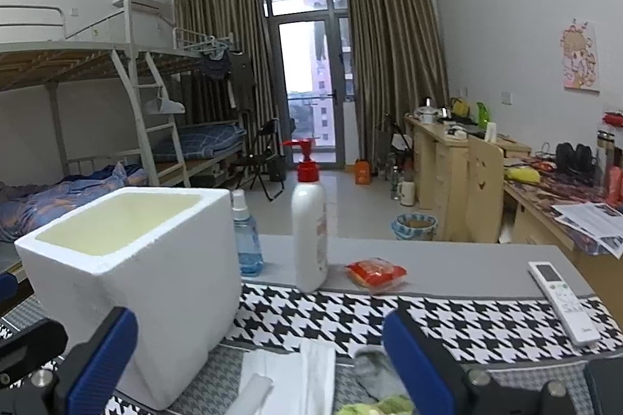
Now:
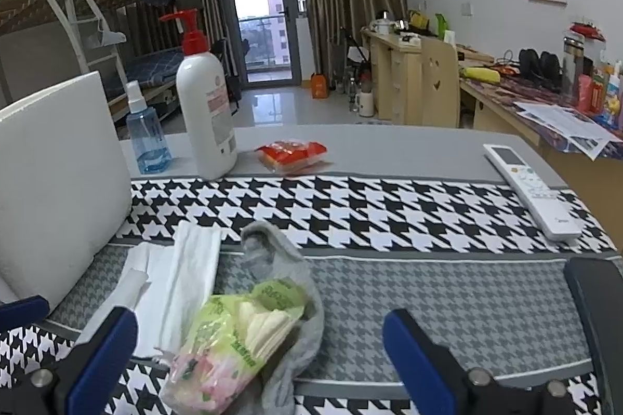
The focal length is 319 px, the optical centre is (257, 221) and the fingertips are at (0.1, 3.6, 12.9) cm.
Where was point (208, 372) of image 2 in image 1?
out of view
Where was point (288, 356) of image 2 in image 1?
out of view
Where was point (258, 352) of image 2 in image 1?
out of view
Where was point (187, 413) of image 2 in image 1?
out of view
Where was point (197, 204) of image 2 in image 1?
[299, 315]
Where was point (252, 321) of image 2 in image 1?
out of view
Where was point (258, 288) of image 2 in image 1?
[382, 399]
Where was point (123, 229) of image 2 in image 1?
[232, 331]
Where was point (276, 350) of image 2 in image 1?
out of view
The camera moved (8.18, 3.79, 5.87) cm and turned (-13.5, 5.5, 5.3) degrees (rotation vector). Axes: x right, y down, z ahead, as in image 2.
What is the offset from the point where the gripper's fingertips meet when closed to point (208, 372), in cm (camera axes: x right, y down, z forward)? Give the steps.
Same point in image 1: out of view, so can't triangulate
Estimated depth ≈ 13.7 cm
Right of the camera ≈ -2.3 cm
Down from the camera ≈ 7.1 cm
Offset = (right, down, depth) - fingertips = (-2.3, 7.1, 13.7) - (0.1, 3.6, 12.9) = (-2.4, 3.5, 0.8) cm
Would closing now pinch that exact spot? no
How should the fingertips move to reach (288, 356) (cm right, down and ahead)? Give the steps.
Same point in image 1: out of view, so can't triangulate
Estimated depth ≈ 15.6 cm
Right of the camera ≈ 1.6 cm
Down from the camera ≈ 7.1 cm
Offset = (right, down, depth) - fingertips = (1.6, 7.1, 15.6) - (0.1, 3.6, 12.9) = (1.5, 3.5, 2.7) cm
Would closing now pinch that exact spot? no
